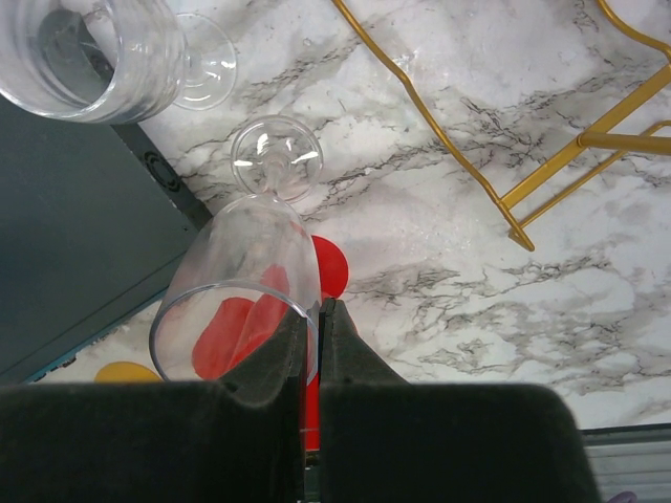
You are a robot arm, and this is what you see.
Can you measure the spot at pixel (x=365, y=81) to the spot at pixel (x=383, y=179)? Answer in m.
That's roughly 0.080 m.
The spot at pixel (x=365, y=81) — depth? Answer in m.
It's roughly 0.322 m from the lens.
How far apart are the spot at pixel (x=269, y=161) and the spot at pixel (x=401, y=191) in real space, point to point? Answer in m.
My estimate is 0.114 m.
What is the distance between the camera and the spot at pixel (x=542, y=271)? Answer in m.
Approximately 0.387 m.
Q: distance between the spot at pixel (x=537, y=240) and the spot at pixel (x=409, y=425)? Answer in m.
Somewhere around 0.388 m.
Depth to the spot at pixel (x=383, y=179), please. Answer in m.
Around 0.352 m.
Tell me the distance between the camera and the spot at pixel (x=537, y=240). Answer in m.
That's 0.375 m.
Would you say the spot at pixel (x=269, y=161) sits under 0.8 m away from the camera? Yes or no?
Yes
